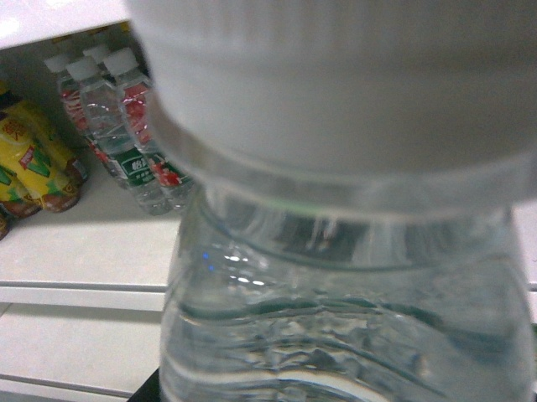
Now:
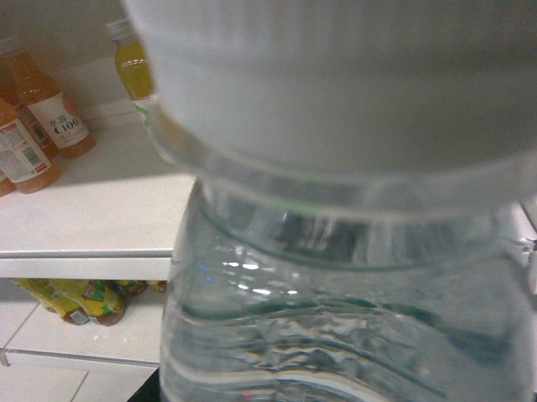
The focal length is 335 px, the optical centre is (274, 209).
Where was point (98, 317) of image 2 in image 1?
out of view
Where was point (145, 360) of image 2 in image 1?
[5, 279]
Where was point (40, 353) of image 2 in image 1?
out of view
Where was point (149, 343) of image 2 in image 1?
[16, 262]
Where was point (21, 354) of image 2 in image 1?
out of view
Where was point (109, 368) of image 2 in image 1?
out of view
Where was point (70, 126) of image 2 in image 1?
out of view
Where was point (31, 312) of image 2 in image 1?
out of view
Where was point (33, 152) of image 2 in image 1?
out of view
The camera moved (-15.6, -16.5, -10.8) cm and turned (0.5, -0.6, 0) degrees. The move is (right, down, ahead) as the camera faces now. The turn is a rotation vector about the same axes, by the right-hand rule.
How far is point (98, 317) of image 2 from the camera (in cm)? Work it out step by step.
Match in image 1: out of view, so can't triangulate
Estimated depth ≈ 64.5 cm
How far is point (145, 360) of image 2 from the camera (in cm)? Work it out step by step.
Match in image 1: (5, 279)
Lens distortion: small
With the camera's turn undone = (5, 279) rotated by (-0.5, 0.6, 0) degrees = (10, 281)
Shift in x = 10 - 145 = -135 px
Pixels from centre = 10 - 274 = -264 px
Depth = (focal length · move right - pixels from centre · move ahead) / shift = (335 · (-15.6) - (-264) · (-10.8)) / (-135) = (-5226 - 2851.2) / (-135) = -8077.2 / (-135) = 59.8 cm
